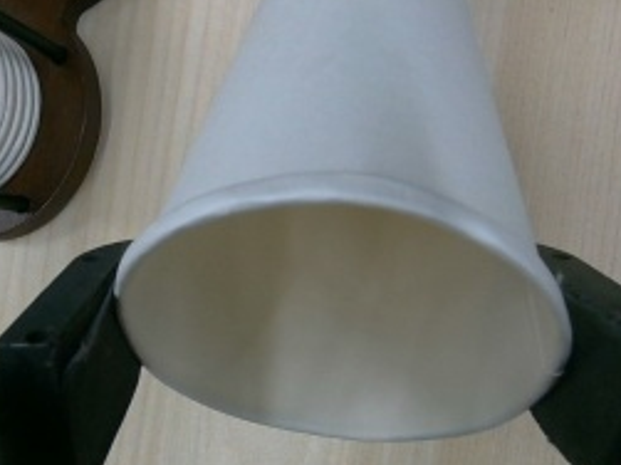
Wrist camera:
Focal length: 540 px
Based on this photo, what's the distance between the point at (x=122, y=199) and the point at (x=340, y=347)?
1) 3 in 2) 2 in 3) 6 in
3)

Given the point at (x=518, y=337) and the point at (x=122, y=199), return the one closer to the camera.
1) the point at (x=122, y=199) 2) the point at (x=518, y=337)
2)

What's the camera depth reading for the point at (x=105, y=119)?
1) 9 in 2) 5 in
1)

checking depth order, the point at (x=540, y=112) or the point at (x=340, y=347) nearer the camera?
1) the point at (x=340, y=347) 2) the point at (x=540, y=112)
1)

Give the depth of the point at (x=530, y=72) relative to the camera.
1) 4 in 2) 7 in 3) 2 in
2)

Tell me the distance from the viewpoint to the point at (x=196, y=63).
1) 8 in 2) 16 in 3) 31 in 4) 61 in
1)

